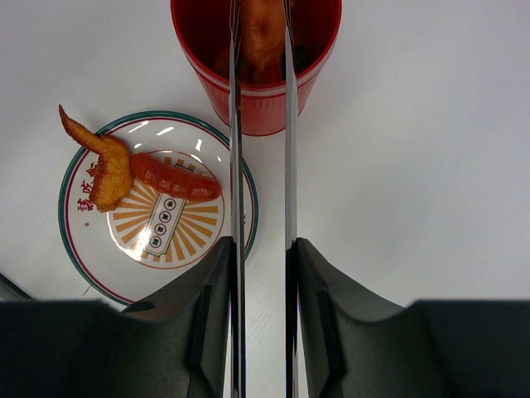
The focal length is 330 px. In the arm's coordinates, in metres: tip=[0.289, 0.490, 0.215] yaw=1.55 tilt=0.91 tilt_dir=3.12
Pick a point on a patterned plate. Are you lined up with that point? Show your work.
Patterned plate: at (131, 249)
Where the gripper would land if lowered straight down: (266, 228)
Error right in the image ≈ -0.142 m
Error up in the image ≈ -0.021 m
Image right, in the arm's axes = (cos(yaw), sin(yaw)) = (cos(1.55), sin(1.55)) = (0.021, 1.000)
Image up, in the arm's axes = (-sin(yaw), cos(yaw)) = (-1.000, 0.021)
Move = error right · image right + error up · image up = -0.142 · (0.021, 1.000) + (-0.021) · (-1.000, 0.021) = (0.018, -0.142) m
Target = tip + move = (0.289, 0.490) + (0.018, -0.142) = (0.307, 0.348) m
Distance to move = √(0.018² + (-0.142)²) = 0.143 m
Lined up (within 0.02 m)? 0.143 ≥ 0.02, so no
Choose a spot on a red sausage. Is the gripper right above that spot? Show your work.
Red sausage: at (170, 180)
Where the gripper would land if lowered straight down: (266, 228)
Error right in the image ≈ -0.093 m
Error up in the image ≈ 0.048 m
Image right, in the arm's axes = (cos(yaw), sin(yaw)) = (cos(1.55), sin(1.55)) = (0.021, 1.000)
Image up, in the arm's axes = (-sin(yaw), cos(yaw)) = (-1.000, 0.021)
Move = error right · image right + error up · image up = -0.093 · (0.021, 1.000) + 0.048 · (-1.000, 0.021) = (-0.050, -0.092) m
Target = tip + move = (0.289, 0.490) + (-0.050, -0.092) = (0.239, 0.398) m
Distance to move = √((-0.050)² + (-0.092)²) = 0.105 m
Lined up (within 0.02 m)? 0.105 ≥ 0.02, so no
